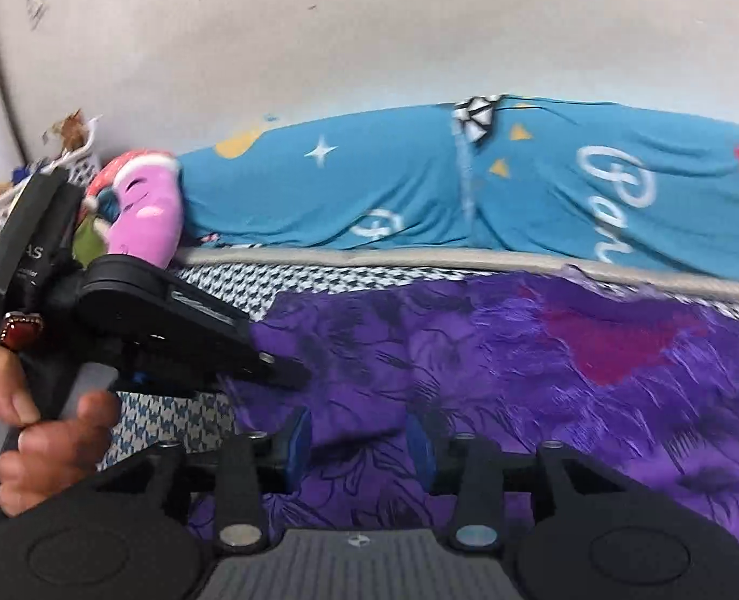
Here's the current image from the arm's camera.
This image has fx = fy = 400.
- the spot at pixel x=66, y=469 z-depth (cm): 12.0
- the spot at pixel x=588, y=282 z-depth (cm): 31.0
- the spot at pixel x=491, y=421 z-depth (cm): 26.1
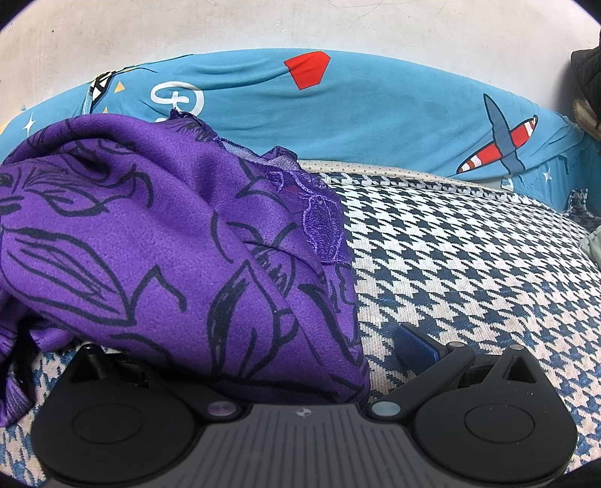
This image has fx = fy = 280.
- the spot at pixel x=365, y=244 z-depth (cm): 21.0
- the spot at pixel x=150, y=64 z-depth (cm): 29.5
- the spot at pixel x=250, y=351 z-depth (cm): 7.2
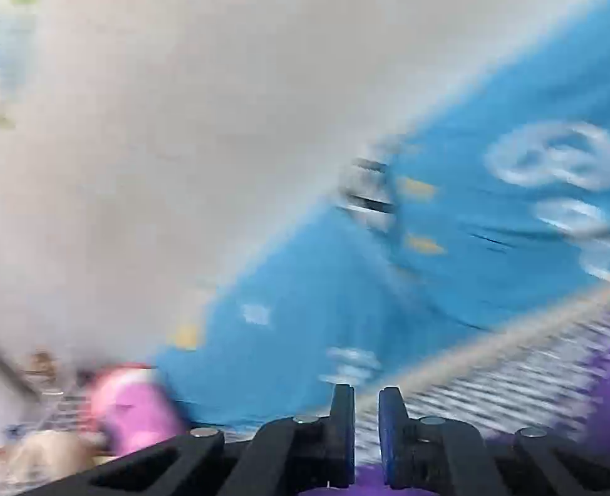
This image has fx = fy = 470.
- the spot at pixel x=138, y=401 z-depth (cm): 65.6
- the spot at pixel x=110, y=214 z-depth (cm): 69.9
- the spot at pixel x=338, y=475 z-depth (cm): 8.7
